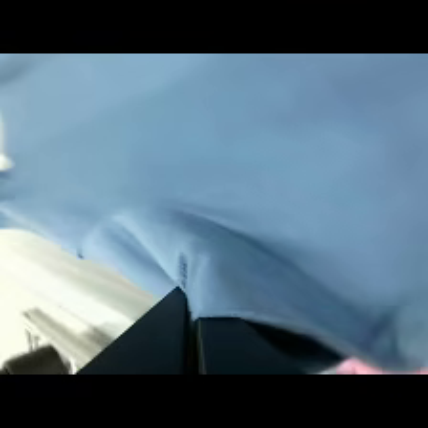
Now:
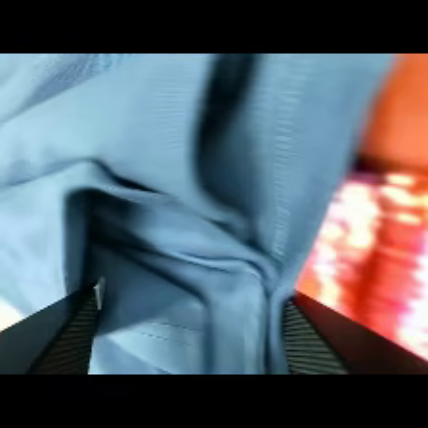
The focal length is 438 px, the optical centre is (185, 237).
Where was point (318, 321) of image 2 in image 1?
on the gripper
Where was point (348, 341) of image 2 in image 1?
on the gripper
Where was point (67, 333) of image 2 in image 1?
on the gripper
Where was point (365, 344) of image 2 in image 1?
on the gripper
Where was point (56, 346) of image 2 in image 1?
on the gripper
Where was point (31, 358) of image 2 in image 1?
on the gripper
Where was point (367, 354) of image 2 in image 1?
on the gripper
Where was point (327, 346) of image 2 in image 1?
on the gripper
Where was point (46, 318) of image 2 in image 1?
on the gripper
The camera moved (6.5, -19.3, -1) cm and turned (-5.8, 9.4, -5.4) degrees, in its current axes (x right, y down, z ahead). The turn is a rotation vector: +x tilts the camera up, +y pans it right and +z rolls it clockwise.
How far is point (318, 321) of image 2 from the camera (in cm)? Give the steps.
Match in image 1: it moves with the camera, so can't triangulate
Estimated depth ≈ 15.7 cm
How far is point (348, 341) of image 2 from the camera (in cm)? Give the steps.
Match in image 1: it moves with the camera, so can't triangulate
Estimated depth ≈ 14.2 cm
